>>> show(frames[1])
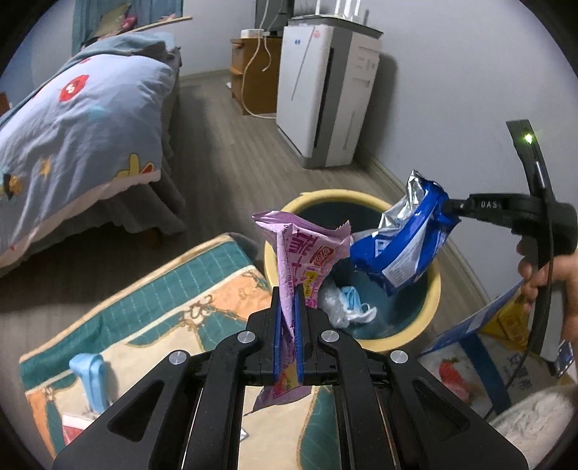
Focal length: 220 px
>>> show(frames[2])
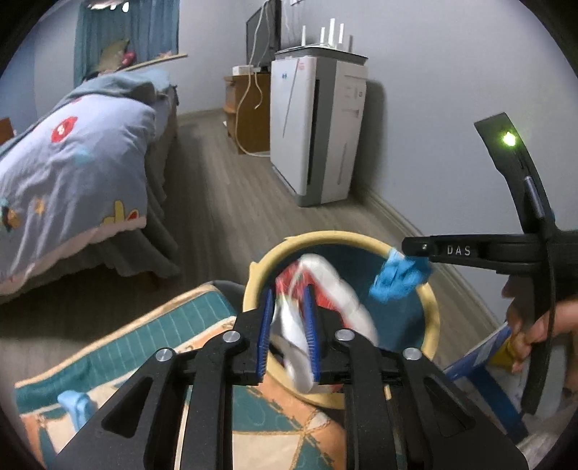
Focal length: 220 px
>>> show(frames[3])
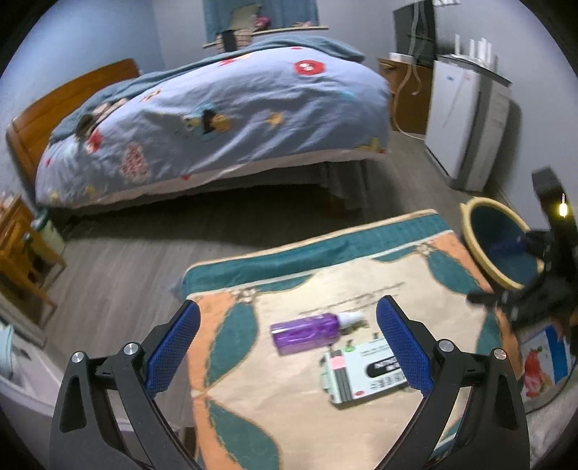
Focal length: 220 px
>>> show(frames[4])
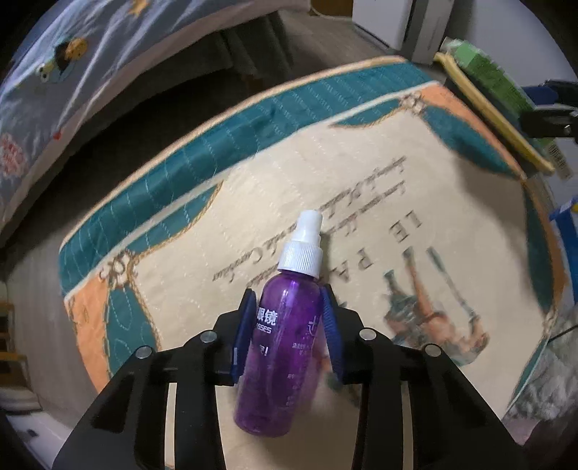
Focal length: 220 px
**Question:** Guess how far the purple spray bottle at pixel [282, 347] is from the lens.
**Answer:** Roughly 0.096 m.

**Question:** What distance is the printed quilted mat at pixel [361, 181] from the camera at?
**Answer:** That's 0.154 m.

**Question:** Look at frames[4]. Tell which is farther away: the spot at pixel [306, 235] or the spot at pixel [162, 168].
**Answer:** The more distant is the spot at pixel [162, 168].

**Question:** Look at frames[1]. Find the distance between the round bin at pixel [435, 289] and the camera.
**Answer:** The camera is 0.263 m from the round bin at pixel [435, 289].

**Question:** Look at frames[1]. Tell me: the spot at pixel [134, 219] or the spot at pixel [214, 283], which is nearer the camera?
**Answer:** The spot at pixel [214, 283] is closer to the camera.

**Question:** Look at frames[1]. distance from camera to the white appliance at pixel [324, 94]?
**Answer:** The white appliance at pixel [324, 94] sits about 0.627 m away.

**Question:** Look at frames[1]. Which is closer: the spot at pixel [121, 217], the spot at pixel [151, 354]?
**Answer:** That would be the spot at pixel [151, 354].

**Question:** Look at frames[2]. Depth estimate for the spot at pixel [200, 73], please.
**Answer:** Looks like 2.007 m.

